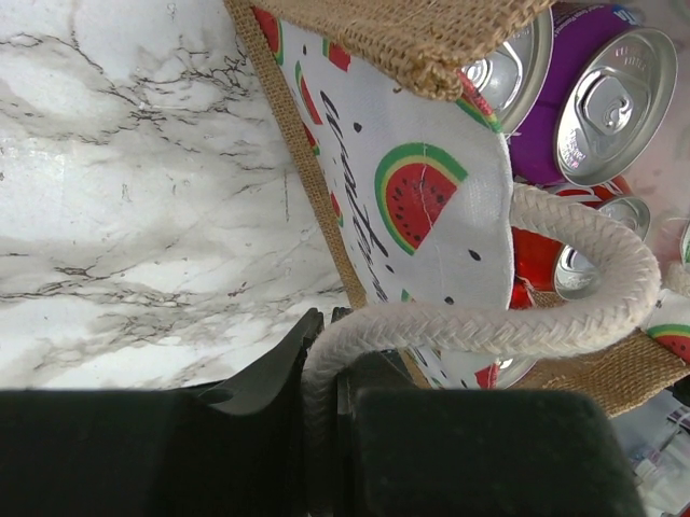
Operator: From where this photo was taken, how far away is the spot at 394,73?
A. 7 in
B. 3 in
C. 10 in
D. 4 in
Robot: B. 3 in
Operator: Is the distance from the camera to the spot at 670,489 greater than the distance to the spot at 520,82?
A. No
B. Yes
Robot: B. Yes
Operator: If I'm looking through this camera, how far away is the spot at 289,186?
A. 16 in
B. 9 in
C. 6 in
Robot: B. 9 in
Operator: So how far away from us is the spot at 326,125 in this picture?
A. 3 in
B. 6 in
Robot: B. 6 in
